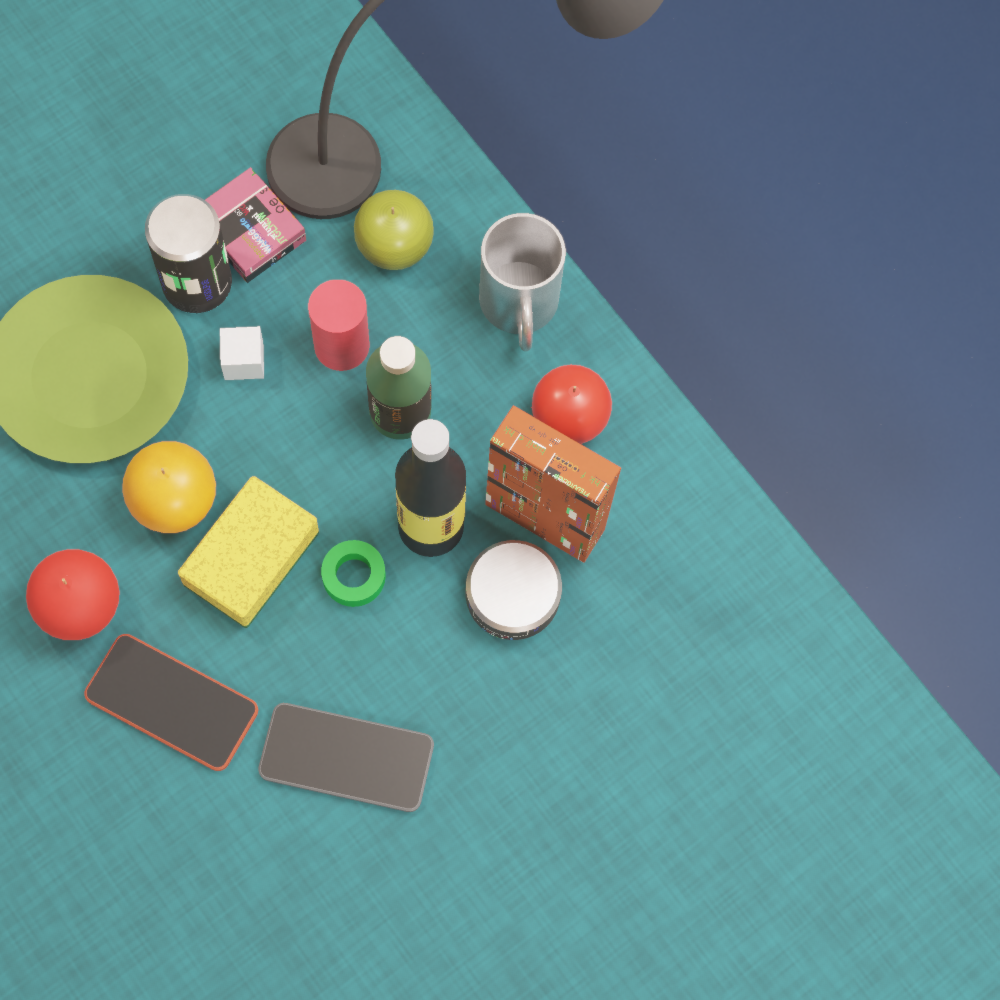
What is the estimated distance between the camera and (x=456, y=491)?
65.20 inches

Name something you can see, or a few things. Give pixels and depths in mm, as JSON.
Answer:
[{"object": "can", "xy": [189, 253], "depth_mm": 1743}, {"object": "box", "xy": [550, 483], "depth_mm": 1653}]

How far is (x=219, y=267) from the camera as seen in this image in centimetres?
179.7

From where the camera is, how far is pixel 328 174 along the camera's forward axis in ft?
6.193

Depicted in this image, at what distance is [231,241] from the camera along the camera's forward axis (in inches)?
72.90

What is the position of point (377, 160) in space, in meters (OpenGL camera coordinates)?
(-0.117, 0.325, -1.896)

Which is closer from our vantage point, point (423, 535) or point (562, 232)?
point (423, 535)

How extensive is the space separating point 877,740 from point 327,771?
485 millimetres

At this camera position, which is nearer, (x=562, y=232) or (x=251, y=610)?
(x=251, y=610)

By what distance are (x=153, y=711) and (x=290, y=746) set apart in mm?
124

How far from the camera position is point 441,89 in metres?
2.626

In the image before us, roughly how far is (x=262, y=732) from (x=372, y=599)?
0.153m

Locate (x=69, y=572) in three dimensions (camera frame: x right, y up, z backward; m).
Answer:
(-0.370, -0.062, -1.699)

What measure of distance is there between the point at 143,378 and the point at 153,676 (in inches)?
11.19

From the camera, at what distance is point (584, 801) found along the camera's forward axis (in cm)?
172.3

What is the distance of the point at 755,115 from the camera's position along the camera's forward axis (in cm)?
262.8

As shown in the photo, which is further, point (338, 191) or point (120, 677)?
point (338, 191)

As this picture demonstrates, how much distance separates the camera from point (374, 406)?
1.771 meters
